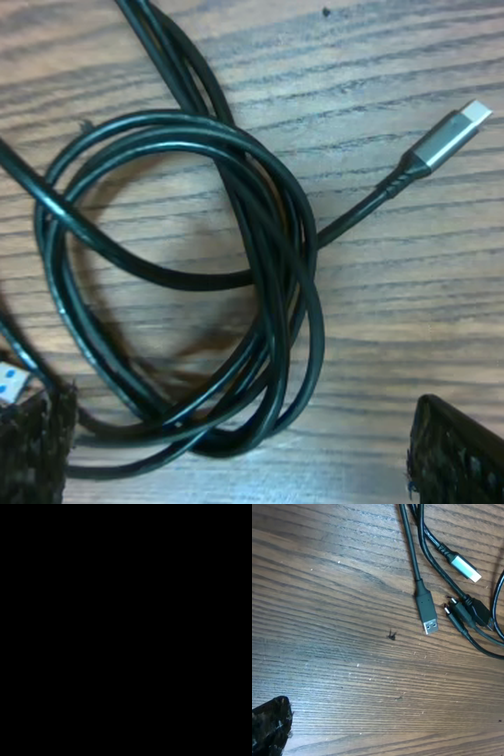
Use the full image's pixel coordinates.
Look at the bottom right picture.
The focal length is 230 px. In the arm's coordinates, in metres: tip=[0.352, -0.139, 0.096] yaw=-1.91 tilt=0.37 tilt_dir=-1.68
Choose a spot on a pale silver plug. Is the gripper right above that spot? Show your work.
Pale silver plug: at (464, 568)
Spot straight below the gripper: (359, 627)
Error right in the image ≈ 0.090 m
Error up in the image ≈ 0.045 m
Image right, in the arm's axes = (cos(yaw), sin(yaw)) = (cos(-1.91), sin(-1.91)) = (-0.333, -0.943)
Image up, in the arm's axes = (-sin(yaw), cos(yaw)) = (0.943, -0.333)
Move = error right × image right + error up × image up = 0.090 × (-0.333, -0.943) + 0.045 × (0.943, -0.333) = (0.012, -0.100) m
New position = tip + move = (0.352, -0.139) + (0.012, -0.100) = (0.364, -0.239) m
Length of the move = √(0.012² + (-0.100)²) = 0.101 m
Lined up (within 0.02 m)? 0.101 ≥ 0.02, so no
